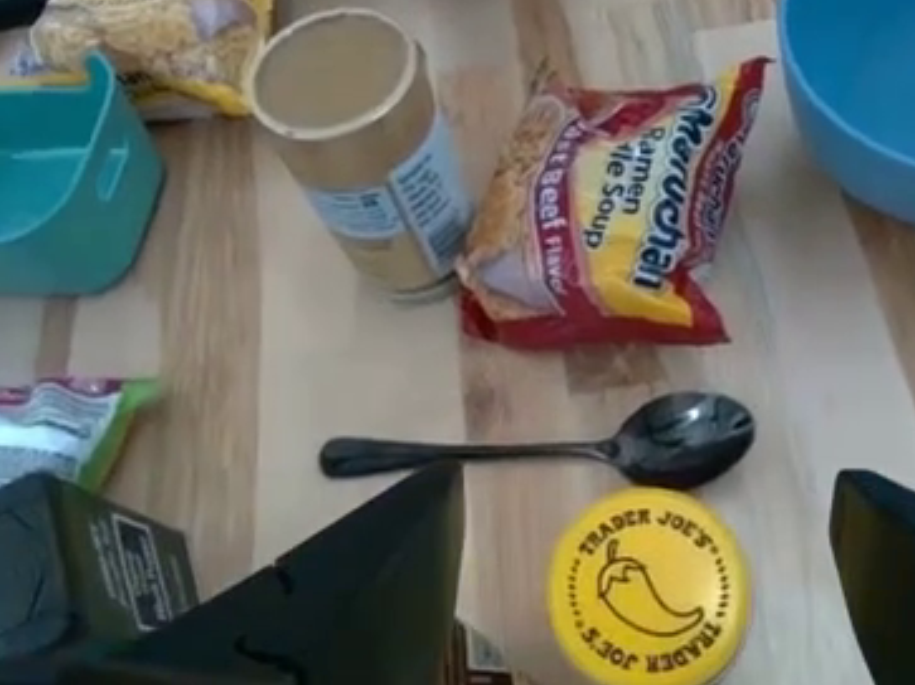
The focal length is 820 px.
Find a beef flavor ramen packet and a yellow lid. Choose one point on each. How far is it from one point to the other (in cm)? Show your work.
Beef flavor ramen packet: at (601, 220), depth ≈ 30.5 cm
Yellow lid: at (651, 570), depth ≈ 19.4 cm
Difference across the image ≈ 10.2 cm
Depth difference = 30.5 − 19.4 = 11.1 cm
Total distance = √(difference across the image² + depth difference²) = √(10.2² + 11.1²) = 15.1 cm
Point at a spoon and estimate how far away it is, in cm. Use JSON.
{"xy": [684, 436], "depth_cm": 30.0}
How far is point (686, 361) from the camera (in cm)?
33.6
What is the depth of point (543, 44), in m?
0.422
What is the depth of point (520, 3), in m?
0.437
